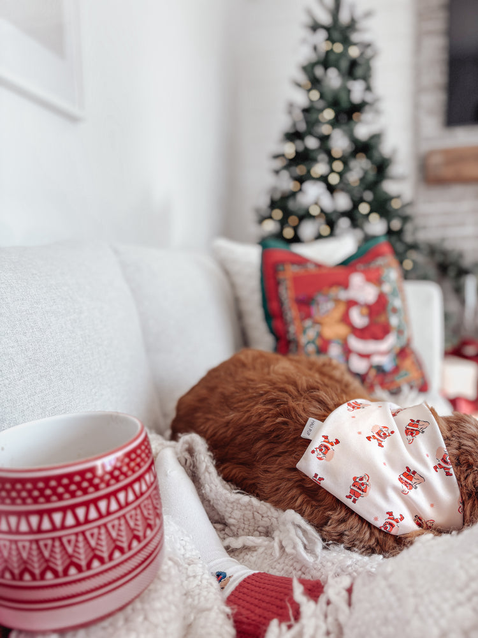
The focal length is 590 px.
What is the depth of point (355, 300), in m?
1.475
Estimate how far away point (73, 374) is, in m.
0.937
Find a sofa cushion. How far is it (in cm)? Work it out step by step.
Location: (181, 316)
Edges: (166, 249), (168, 425)
Size in pixels = sqrt((168 - 166)^2 + (425 - 249)^2) = 176 px
Real size: about 39.5 cm
Distance from the camera = focal length * real size / size in pixels = 590 * 39.5 / 176 = 132.4 cm
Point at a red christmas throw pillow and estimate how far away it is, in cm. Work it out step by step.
Location: (343, 314)
Edges: (262, 260), (426, 384)
Size in pixels = sqrt((426 - 262)^2 + (384 - 260)^2) = 206 px
Real size: about 51.6 cm
Distance from the camera = focal length * real size / size in pixels = 590 * 51.6 / 206 = 147.8 cm
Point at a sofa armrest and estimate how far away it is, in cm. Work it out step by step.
Location: (426, 326)
Edges: (420, 281), (436, 393)
Size in pixels = sqrt((436 - 420)^2 + (393 - 281)^2) = 113 px
Real size: about 33.8 cm
Distance from the camera = focal length * real size / size in pixels = 590 * 33.8 / 113 = 176.5 cm
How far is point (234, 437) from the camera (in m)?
0.943
